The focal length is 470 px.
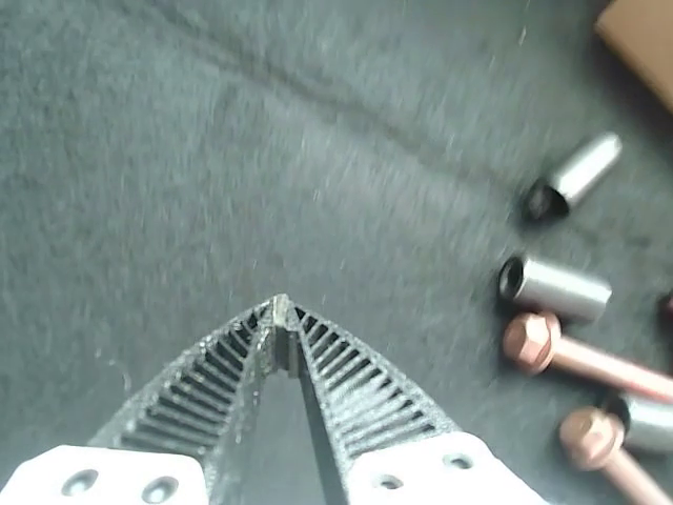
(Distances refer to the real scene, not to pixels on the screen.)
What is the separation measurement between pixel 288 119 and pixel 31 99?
12.9cm

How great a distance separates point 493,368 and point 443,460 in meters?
0.144

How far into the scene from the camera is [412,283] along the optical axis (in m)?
0.223

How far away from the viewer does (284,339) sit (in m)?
0.121

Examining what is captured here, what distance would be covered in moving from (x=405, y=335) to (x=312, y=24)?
0.176 meters

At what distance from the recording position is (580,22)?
0.297m

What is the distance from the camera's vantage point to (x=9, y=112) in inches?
9.27

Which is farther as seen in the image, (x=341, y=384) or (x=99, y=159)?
(x=99, y=159)

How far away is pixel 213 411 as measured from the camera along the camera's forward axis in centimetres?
9.2

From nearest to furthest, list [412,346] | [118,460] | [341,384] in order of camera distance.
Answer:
[118,460]
[341,384]
[412,346]

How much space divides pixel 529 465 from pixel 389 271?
100mm

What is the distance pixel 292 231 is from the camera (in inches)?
8.91

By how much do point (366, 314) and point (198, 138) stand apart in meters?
0.122

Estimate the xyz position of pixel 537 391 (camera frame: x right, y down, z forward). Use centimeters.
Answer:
(8.9, 6.3, 21.0)

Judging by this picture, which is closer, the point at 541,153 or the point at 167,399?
the point at 167,399

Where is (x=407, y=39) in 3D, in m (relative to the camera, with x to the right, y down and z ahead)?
(0.041, -0.119, 0.271)

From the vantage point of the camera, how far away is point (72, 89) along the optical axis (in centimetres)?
24.2

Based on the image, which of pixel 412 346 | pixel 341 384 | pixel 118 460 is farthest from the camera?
pixel 412 346

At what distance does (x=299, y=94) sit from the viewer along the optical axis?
25.1 centimetres

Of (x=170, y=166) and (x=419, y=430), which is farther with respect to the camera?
(x=170, y=166)

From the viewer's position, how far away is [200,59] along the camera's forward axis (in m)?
0.252

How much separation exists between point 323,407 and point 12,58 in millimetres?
253

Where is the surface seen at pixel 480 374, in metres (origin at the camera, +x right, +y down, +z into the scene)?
(0.064, 0.055, 0.210)
